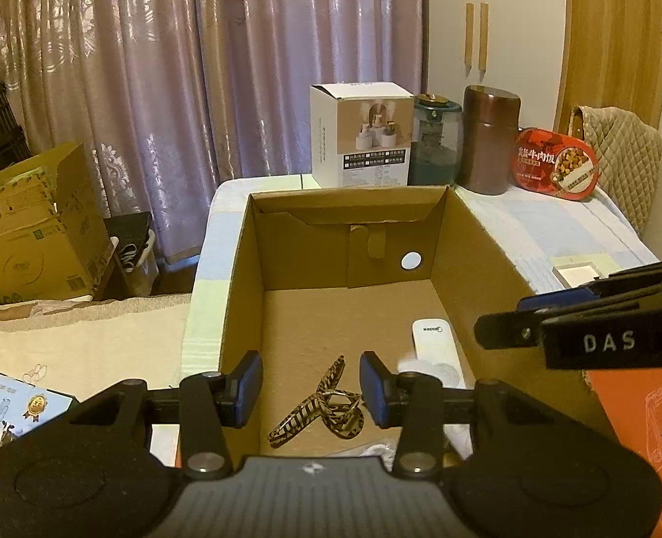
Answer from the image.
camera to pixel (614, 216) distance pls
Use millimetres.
582 mm

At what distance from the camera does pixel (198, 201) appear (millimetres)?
1538 mm

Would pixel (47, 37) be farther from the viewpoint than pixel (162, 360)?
yes

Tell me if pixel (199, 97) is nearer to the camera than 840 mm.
no

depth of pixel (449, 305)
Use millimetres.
382 mm

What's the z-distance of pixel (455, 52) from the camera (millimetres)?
1031 mm

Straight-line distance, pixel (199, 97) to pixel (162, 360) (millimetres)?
1053 mm

